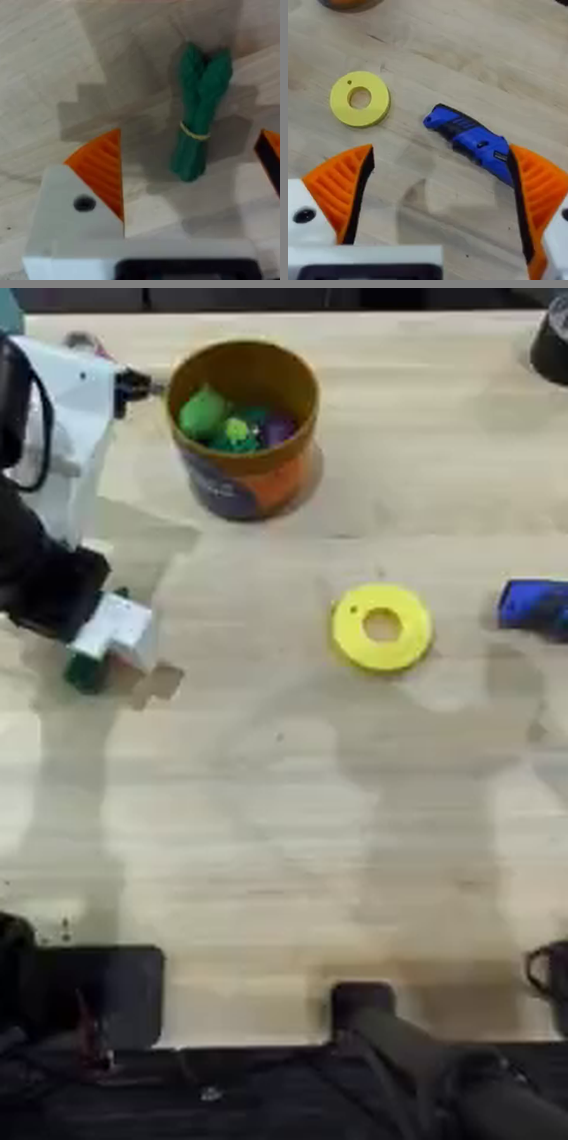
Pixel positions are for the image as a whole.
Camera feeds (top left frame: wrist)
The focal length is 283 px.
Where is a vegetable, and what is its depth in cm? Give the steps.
Location: (198, 109)
Endpoints: (187, 181), (208, 53)
Size in the image = sqrt((208 - 187)^2 + (181 - 53)^2) = 130 px
True size: about 8.9 cm
Distance = focal length * true size / size in the image = 283 * 8.9 / 130 = 19.4 cm
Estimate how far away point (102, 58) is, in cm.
18.8
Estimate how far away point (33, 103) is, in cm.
20.2
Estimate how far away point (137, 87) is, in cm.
19.8
